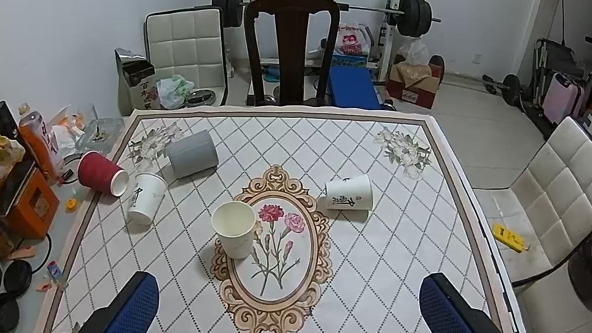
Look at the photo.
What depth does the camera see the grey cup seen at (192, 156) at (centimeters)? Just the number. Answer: 65.0
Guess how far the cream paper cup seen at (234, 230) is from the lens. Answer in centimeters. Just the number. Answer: 50.5
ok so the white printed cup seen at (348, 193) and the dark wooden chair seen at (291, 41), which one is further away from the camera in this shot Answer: dark wooden chair
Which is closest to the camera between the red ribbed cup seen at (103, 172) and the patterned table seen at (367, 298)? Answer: patterned table
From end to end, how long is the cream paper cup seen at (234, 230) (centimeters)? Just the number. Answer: 9.5
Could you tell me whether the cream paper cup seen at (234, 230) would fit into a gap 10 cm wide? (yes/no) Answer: yes
